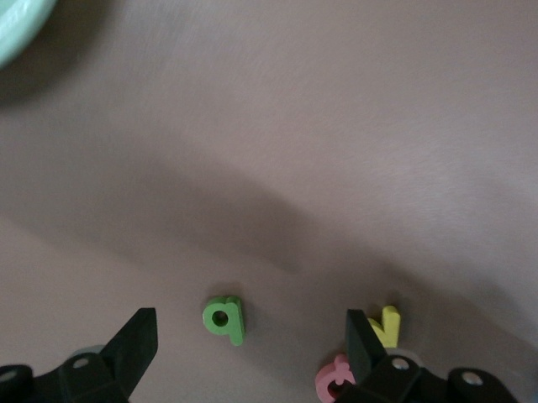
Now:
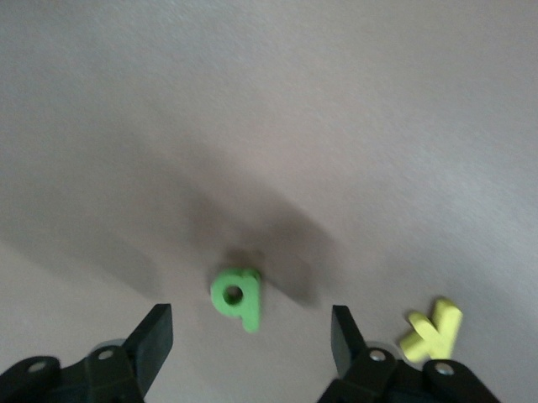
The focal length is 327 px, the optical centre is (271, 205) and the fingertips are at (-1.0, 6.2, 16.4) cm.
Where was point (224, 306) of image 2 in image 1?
[214, 327]
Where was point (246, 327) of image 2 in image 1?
[233, 342]
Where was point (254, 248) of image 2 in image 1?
[233, 280]
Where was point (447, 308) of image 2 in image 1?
[388, 312]
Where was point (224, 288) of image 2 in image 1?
[213, 313]
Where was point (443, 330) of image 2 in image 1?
[387, 330]
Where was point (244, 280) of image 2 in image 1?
[227, 306]
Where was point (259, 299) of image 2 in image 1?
[241, 319]
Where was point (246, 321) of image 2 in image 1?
[233, 338]
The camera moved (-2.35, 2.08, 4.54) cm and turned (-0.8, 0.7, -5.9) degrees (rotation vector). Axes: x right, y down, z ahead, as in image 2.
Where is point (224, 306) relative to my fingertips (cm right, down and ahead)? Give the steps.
Same point in image 1: (214, 327)
Lens distortion: small
Without the rotation = (214, 327) rotated by (0.8, -0.7, 5.9) degrees = (198, 315)
Disparity in x = 198 - 224 = -26 px
Pixels from centre = 198 - 271 = -73 px
Depth = (focal length * move right - pixels from centre * move ahead) / disparity = (327 * (-2.35) - (-73) * 4.54) / (-26) = (-768.45 - (-331.42)) / (-26) = -437.03 / (-26) = 16.8 cm
Right of the camera = (x - centre x) * depth / focal length = (224 - 271) * 16.8 / 327 = -2.4 cm
Down from the camera = (y - centre y) * depth / focal length = (306 - 205) * 16.8 / 327 = 5.2 cm
Offset = (right, down, depth) - fingertips = (-2.4, 5.2, 16.8) - (-1.0, 6.2, 16.4) = (-1.4, -1.0, 0.4) cm
Between the fingers? yes
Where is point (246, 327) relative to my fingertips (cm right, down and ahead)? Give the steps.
Same point in image 1: (233, 342)
Lens distortion: small
Without the rotation = (233, 342) rotated by (0.8, -0.7, 5.9) degrees = (216, 332)
Disparity in x = 216 - 246 = -30 px
Pixels from centre = 216 - 271 = -55 px
Depth = (focal length * move right - pixels from centre * move ahead) / disparity = (327 * (-2.35) - (-55) * 4.54) / (-30) = (-768.45 - (-249.7)) / (-30) = -518.75 / (-30) = 17.3 cm
Right of the camera = (x - centre x) * depth / focal length = (246 - 271) * 17.3 / 327 = -1.3 cm
Down from the camera = (y - centre y) * depth / focal length = (327 - 205) * 17.3 / 327 = 6.5 cm
Offset = (right, down, depth) - fingertips = (-1.3, 6.5, 17.3) - (-1.0, 6.2, 16.4) = (-0.3, 0.3, 0.9) cm
Between the fingers? maybe
